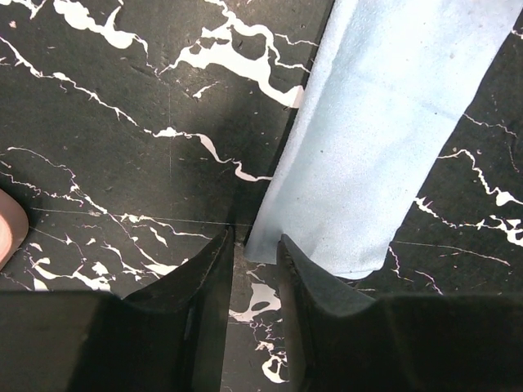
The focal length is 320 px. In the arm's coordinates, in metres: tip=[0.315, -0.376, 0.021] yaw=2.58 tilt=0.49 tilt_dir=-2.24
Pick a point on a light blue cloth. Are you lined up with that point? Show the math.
Light blue cloth: at (402, 64)
Going straight down, the gripper lands at: (251, 237)
Gap right in the picture ≈ 0.059 m
Gap up in the picture ≈ 0.075 m
Picture right, in the arm's axes = (cos(yaw), sin(yaw)) = (cos(2.58), sin(2.58)) = (-0.846, 0.533)
Picture up, in the arm's axes = (-sin(yaw), cos(yaw)) = (-0.533, -0.846)
Move = gap right × picture right + gap up × picture up = 0.059 × (-0.846, 0.533) + 0.075 × (-0.533, -0.846) = (-0.090, -0.032) m
Goal = tip + move = (0.315, -0.376) + (-0.090, -0.032) = (0.225, -0.408) m
Distance to move = √((-0.090)² + (-0.032)²) = 0.096 m
Lined up (within 0.02 m)? 0.096 ≥ 0.02, so no
